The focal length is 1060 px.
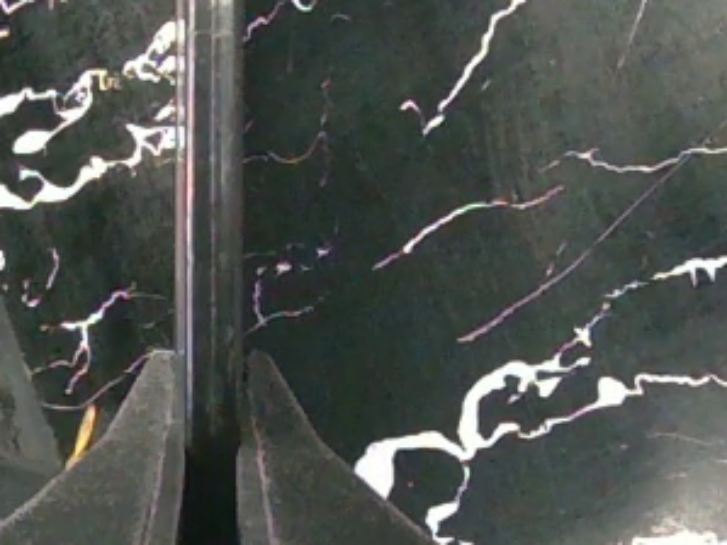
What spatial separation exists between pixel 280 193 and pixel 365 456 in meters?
0.077

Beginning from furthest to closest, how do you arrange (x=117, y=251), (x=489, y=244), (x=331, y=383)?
(x=117, y=251) > (x=331, y=383) > (x=489, y=244)

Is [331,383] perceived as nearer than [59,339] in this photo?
Yes

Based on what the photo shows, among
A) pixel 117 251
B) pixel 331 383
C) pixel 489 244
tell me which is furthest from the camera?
pixel 117 251

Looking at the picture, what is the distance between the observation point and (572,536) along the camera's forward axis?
0.279 meters

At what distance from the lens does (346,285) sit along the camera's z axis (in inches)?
11.55

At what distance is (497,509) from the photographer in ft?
0.936

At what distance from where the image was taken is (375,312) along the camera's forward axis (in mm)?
291

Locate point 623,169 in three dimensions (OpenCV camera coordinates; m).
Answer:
(0.061, -0.025, 0.262)

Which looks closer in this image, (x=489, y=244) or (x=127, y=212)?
(x=489, y=244)

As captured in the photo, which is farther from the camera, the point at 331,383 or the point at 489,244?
the point at 331,383

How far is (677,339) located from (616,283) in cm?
1.9

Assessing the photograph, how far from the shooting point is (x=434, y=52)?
275mm

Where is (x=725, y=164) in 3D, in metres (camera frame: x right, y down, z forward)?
(0.082, -0.025, 0.253)

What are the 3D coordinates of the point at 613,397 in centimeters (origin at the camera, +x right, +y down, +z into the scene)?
(6.0, 3.1, 27.0)

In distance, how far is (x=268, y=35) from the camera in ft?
0.958

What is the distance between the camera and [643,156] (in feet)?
0.852

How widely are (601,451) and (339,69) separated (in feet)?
0.392

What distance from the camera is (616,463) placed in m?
0.272

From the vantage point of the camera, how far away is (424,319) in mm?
286

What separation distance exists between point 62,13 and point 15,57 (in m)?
0.023

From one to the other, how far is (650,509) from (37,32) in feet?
0.736

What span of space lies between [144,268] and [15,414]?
76mm
